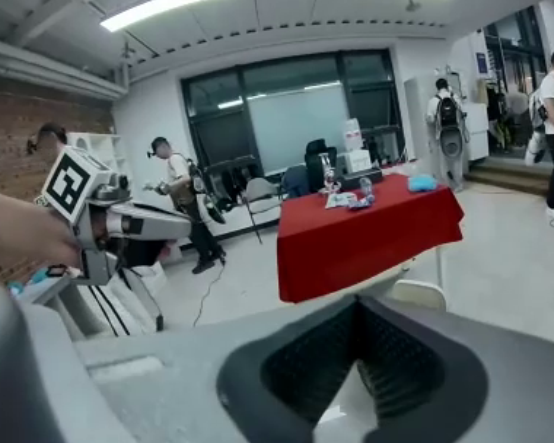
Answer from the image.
Input: How far is the point at x=448, y=10 from where the picture was taken?
Output: 175 cm
Input: Any table in view?
Output: yes
